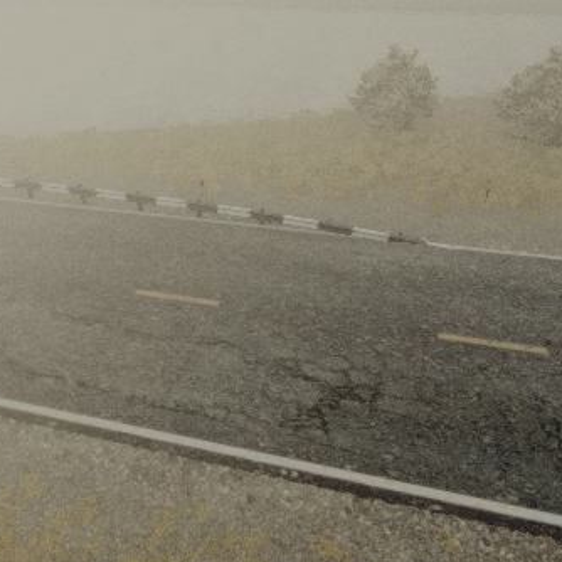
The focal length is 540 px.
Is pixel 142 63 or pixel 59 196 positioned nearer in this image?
pixel 59 196

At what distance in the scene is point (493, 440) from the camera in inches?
427

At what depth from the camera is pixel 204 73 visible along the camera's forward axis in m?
28.6

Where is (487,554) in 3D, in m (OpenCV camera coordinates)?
(3.23, 4.24, 9.60)

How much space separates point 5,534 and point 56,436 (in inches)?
73.9

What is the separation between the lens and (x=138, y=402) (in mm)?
11435

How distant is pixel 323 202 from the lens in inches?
687

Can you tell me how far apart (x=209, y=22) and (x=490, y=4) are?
19839 millimetres

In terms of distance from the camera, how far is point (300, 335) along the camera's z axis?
12.7 meters

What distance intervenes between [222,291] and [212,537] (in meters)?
5.79

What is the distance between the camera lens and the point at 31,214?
16738 millimetres

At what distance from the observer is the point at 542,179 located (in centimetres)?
1799

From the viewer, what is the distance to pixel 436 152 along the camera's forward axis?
20.0m

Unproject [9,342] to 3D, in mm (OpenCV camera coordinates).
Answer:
(-6427, 1386, 12611)

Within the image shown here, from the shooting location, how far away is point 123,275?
565 inches

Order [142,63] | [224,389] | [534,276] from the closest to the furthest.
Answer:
[224,389] < [534,276] < [142,63]

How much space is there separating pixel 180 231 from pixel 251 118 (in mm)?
9508

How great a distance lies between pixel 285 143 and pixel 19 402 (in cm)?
1290

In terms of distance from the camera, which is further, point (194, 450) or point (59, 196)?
point (59, 196)

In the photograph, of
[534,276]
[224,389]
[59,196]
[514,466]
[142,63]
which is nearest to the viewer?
[514,466]

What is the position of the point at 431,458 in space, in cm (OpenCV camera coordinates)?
(268, 311, 1059)

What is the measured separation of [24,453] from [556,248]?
14160 millimetres

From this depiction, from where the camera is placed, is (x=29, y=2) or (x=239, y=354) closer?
(x=239, y=354)
